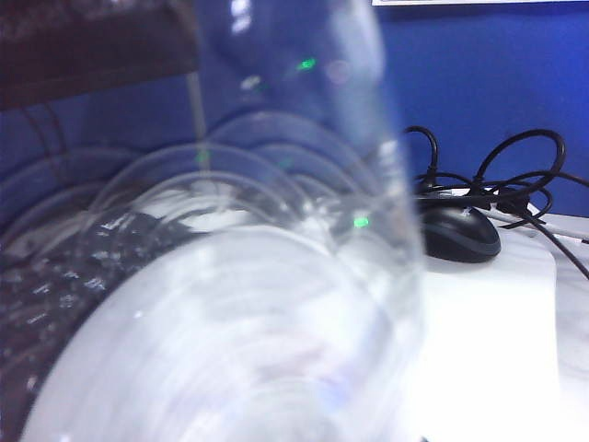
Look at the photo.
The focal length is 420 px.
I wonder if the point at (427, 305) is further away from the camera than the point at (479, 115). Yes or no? No
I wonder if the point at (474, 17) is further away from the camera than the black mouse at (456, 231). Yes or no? Yes
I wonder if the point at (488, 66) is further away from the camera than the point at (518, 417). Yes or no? Yes
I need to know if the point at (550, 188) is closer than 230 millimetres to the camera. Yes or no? No
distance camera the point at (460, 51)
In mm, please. 473 millimetres
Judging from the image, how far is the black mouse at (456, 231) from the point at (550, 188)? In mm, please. 232 millimetres
